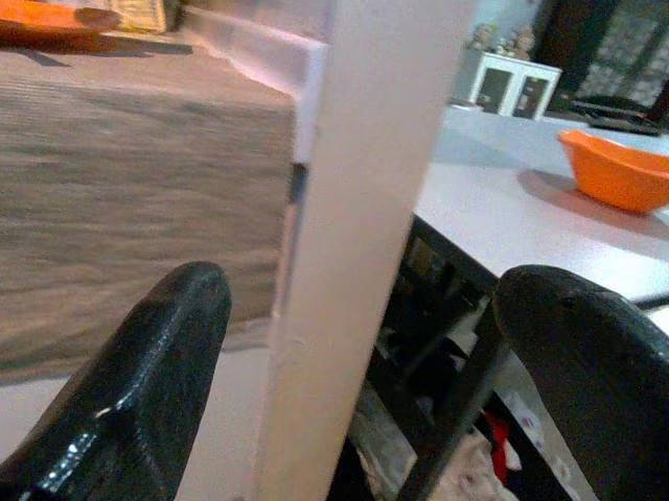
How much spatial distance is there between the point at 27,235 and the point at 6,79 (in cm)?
7.4

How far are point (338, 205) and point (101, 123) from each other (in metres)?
0.148

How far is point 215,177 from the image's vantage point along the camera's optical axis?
0.236 metres

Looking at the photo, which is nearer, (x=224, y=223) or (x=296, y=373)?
(x=224, y=223)

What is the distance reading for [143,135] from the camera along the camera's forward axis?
20.8 cm

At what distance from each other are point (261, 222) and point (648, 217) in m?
0.490

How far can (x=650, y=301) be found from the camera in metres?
0.336

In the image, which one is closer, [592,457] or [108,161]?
[592,457]

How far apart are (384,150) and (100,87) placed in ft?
0.548

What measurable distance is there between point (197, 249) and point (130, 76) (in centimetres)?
10.1

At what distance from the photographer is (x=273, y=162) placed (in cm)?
24.7

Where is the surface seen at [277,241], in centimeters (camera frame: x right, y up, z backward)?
(-3.9, 0.2, -28.1)

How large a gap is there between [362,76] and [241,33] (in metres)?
0.137

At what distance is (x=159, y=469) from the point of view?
0.063m

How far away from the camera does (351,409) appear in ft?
1.454

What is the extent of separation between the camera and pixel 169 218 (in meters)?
0.237

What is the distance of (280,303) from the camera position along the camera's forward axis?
0.320 meters

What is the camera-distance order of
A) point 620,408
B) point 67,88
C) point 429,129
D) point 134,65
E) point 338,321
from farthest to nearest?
1. point 338,321
2. point 429,129
3. point 134,65
4. point 67,88
5. point 620,408

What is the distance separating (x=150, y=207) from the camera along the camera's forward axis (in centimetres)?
22.9

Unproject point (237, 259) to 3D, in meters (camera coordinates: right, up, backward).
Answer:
(-0.064, -0.009, -0.275)

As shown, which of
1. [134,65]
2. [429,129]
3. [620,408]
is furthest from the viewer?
[429,129]

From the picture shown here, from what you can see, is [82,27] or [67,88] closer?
[67,88]

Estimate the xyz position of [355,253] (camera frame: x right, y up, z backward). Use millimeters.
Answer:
(15, -6, -321)
